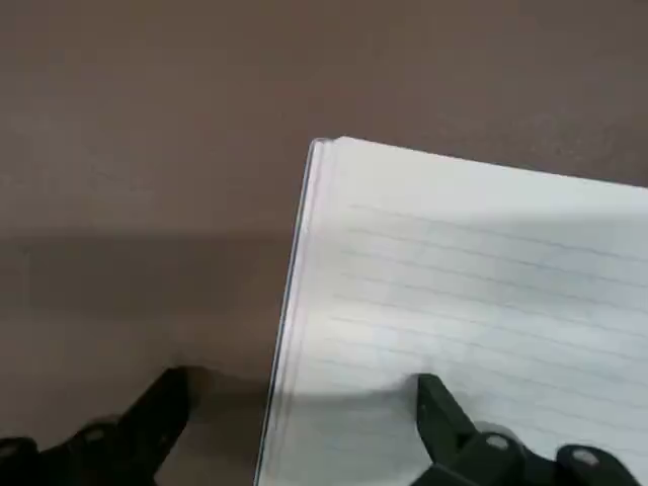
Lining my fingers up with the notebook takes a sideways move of 6.7 cm to the right.
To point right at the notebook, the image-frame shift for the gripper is up.
